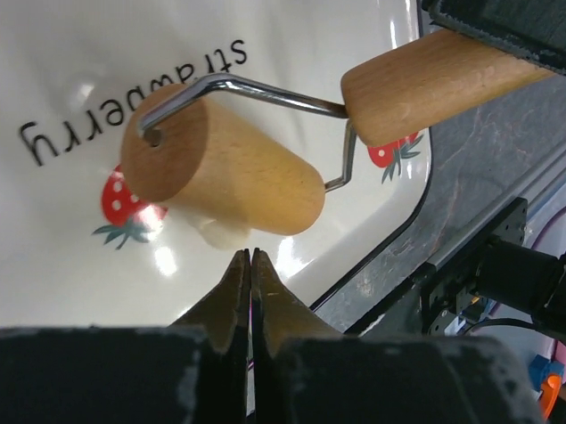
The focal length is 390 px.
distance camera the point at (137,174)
0.126 m.
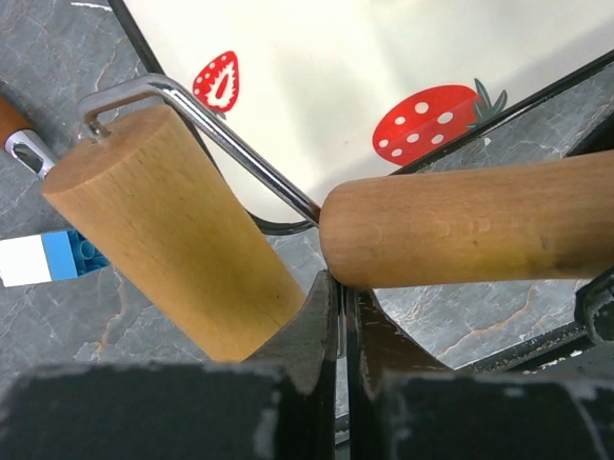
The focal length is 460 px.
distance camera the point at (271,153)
0.295 m.
